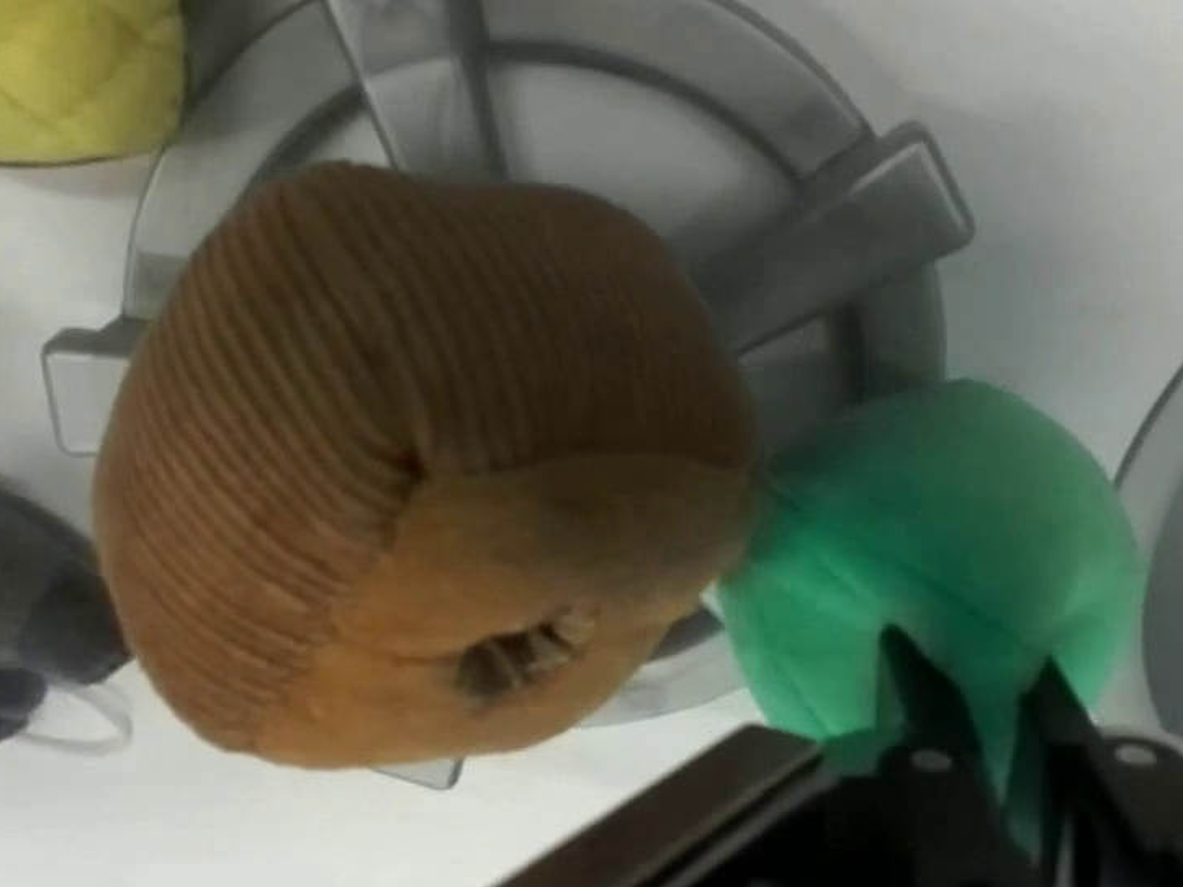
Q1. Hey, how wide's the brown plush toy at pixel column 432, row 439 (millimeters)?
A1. 73 millimeters

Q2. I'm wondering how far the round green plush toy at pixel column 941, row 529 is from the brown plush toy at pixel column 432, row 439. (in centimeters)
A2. 6.7 centimeters

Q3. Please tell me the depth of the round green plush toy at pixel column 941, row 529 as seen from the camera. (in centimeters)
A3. 15.5 centimeters

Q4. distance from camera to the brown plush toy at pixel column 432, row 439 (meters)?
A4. 0.119 meters

